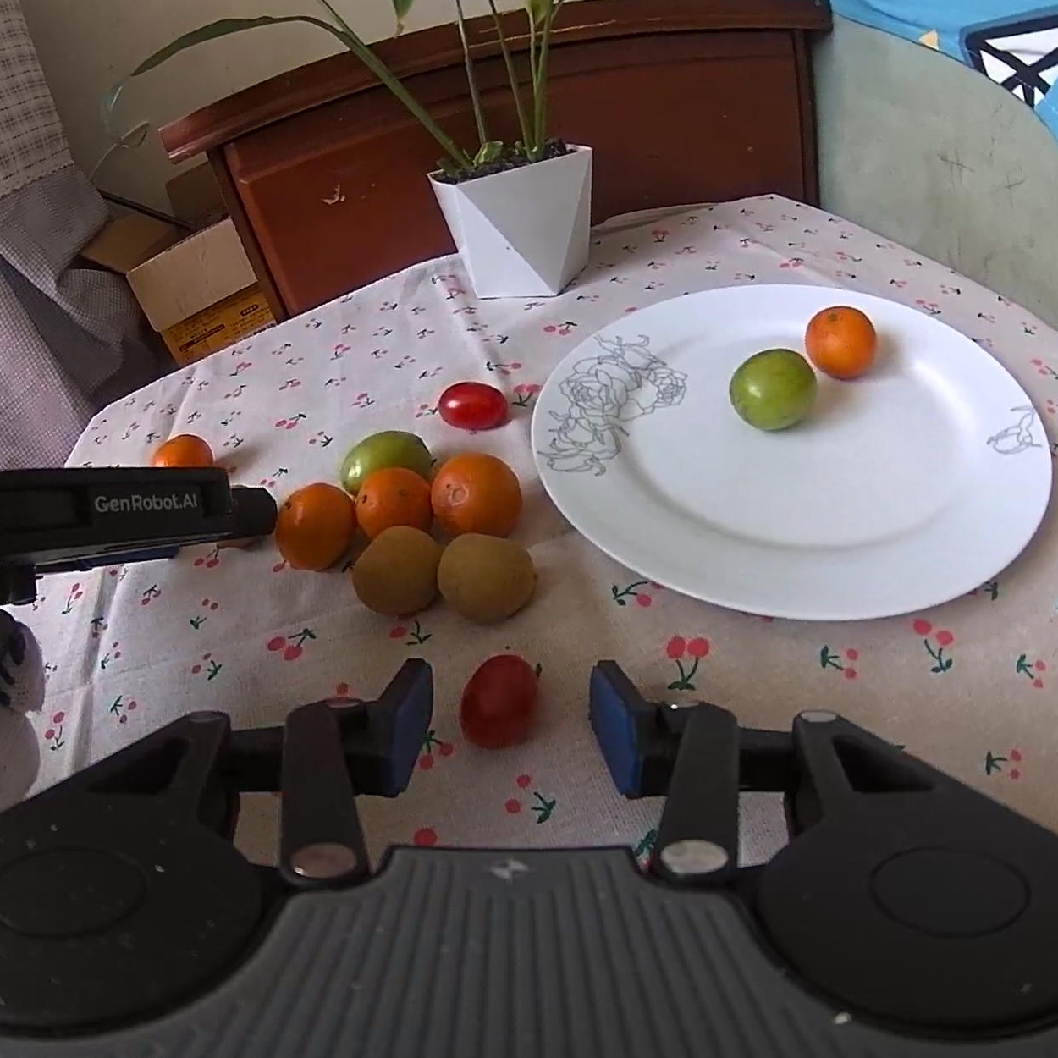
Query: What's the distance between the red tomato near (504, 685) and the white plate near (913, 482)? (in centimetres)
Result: 15.4 cm or so.
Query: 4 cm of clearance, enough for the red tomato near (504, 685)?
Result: Yes.
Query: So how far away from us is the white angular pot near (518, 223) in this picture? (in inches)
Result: Maybe 13.0 in.
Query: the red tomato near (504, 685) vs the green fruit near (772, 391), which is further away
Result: The green fruit, it's more distant.
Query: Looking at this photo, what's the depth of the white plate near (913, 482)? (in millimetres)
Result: The camera is 185 mm from the white plate near (913, 482).
